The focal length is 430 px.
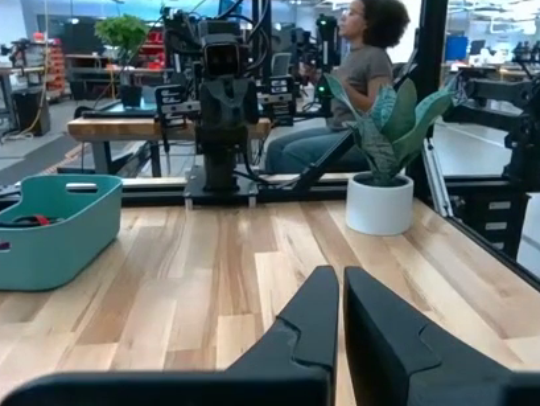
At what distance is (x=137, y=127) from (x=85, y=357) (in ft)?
4.62

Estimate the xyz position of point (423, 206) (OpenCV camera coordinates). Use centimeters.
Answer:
(27.0, 0.7, 72.9)

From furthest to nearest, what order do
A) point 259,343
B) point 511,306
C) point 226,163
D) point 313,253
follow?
point 226,163
point 313,253
point 511,306
point 259,343

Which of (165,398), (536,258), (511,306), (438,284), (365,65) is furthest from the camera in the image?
(536,258)

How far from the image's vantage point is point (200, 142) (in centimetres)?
72.3

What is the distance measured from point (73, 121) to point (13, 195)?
106.3 centimetres

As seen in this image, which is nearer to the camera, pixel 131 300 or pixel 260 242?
pixel 131 300

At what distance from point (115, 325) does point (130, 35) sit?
75.94 inches

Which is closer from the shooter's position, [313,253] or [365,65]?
[313,253]

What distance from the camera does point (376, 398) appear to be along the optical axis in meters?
0.07

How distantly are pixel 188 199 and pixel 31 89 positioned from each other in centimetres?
516.4

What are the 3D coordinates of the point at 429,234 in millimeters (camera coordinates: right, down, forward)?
(237, 47, 613)

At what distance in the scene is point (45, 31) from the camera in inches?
188.83

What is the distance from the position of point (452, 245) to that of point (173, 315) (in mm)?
381

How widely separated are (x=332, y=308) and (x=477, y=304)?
1.375 ft

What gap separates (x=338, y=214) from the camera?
2.295 ft

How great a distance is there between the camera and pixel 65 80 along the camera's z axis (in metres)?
5.13

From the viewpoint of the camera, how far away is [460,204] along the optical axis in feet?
2.55

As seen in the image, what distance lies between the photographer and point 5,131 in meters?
5.02

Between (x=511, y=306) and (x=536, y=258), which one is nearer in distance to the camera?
(x=511, y=306)

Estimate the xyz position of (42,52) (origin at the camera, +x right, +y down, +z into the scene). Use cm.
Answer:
(-245.3, -163.5, 490.9)

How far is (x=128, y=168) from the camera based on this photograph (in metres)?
2.16

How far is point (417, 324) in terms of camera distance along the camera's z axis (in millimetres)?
71
